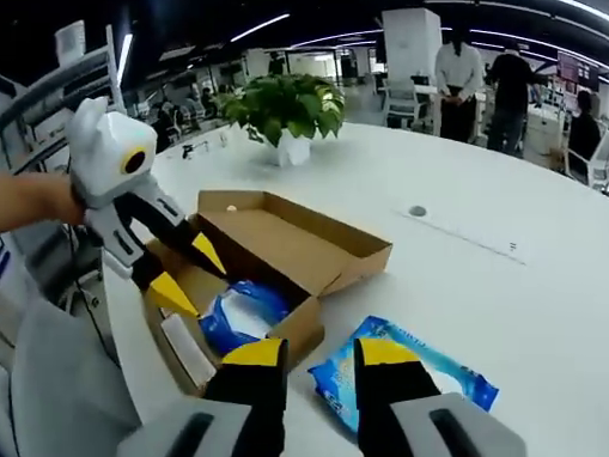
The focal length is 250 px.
Ranking pixel (370,126) and pixel (341,105) by depth, the farther comes out as pixel (370,126).
From where the picture was taken, pixel (205,287) is about 39.0 cm away.
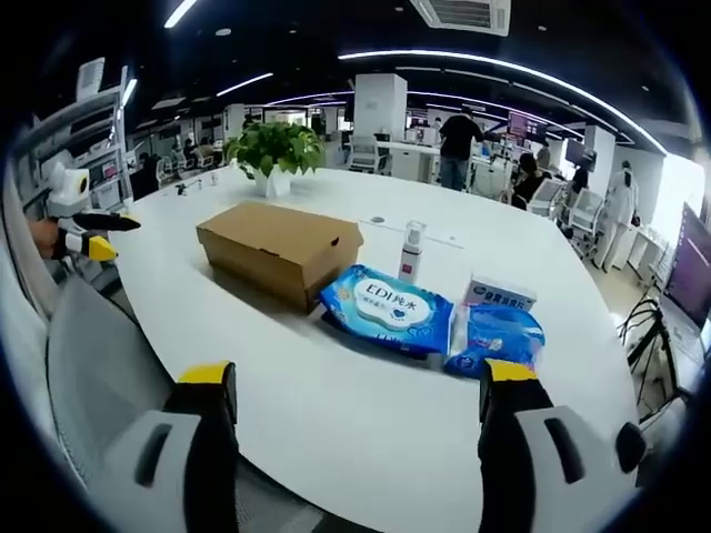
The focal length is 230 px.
Ranking pixel (216,119) and pixel (413,262) by depth, the farther comes out as pixel (216,119).
From where the picture was taken, pixel (190,330) is about 28.9 cm away.
